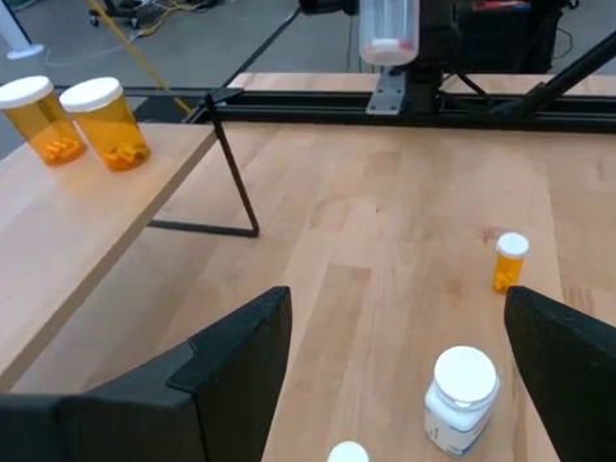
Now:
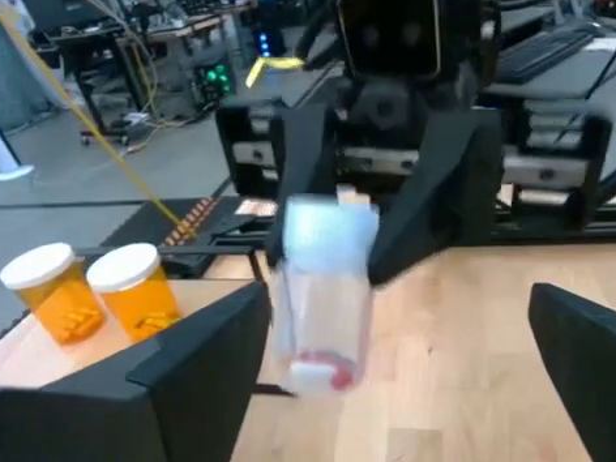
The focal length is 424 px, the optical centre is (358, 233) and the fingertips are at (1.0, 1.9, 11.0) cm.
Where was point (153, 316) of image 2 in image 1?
[123, 146]
